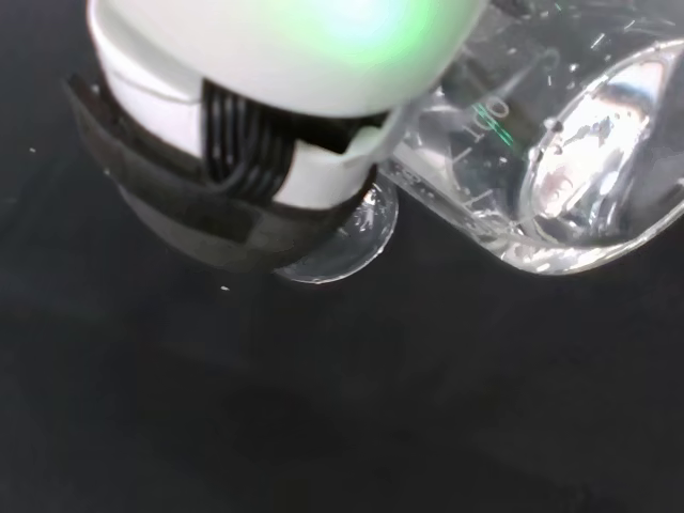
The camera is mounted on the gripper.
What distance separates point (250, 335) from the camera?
10.3 inches

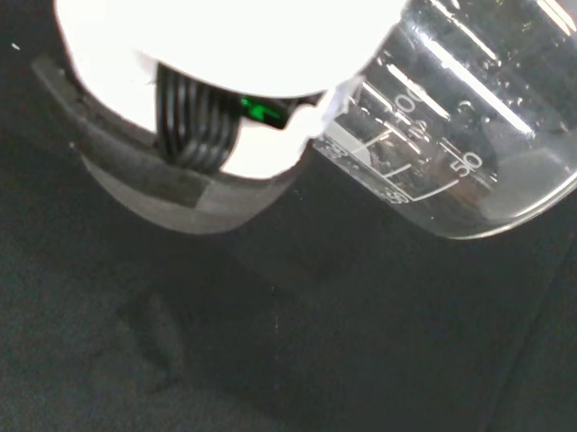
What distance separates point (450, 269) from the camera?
13.2 inches

